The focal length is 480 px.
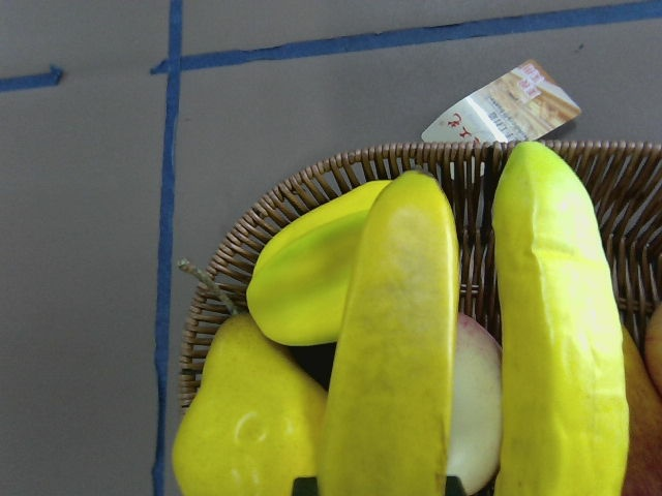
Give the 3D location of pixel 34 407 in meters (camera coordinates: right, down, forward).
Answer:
(-0.199, 0.108, 0.318)

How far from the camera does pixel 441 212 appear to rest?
0.476 feet

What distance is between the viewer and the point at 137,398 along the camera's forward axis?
301 millimetres

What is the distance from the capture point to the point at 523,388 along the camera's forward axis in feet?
0.54

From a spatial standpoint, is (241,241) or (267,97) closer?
(241,241)

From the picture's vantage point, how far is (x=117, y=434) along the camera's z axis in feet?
0.99

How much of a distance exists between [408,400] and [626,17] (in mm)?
243

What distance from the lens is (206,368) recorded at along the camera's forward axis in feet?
0.75

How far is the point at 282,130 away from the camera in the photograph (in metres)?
0.29

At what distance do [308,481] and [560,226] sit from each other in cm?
12.2

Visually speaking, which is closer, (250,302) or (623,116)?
(250,302)

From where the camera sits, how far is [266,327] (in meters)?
0.22

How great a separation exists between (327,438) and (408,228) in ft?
0.21

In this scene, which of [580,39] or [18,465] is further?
[18,465]

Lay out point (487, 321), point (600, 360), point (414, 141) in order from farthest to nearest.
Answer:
point (414, 141) → point (487, 321) → point (600, 360)

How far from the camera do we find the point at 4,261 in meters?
0.33

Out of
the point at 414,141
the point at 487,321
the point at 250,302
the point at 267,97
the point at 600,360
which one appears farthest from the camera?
the point at 267,97

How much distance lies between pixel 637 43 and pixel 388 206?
0.20 metres

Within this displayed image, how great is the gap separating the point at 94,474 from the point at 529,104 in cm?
34.1

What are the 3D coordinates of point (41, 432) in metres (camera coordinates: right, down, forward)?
(-0.192, 0.123, 0.315)

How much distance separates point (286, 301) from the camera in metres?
0.21

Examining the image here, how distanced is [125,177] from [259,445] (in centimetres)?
20.7

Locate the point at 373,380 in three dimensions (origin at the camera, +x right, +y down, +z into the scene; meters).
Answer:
(0.012, 0.037, 0.133)
